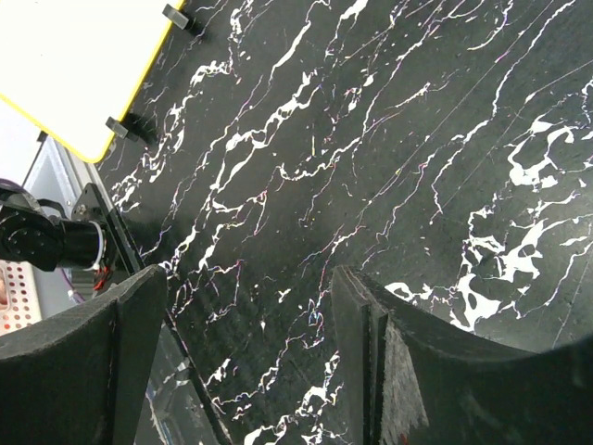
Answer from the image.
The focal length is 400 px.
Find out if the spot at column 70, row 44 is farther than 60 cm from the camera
no
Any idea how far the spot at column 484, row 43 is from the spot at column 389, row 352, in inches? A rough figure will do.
10 in
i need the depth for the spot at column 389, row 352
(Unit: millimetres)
86 mm
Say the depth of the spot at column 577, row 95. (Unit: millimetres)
237 mm
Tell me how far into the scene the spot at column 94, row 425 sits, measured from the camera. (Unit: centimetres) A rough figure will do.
8 cm
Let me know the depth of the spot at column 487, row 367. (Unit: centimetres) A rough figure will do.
5 cm
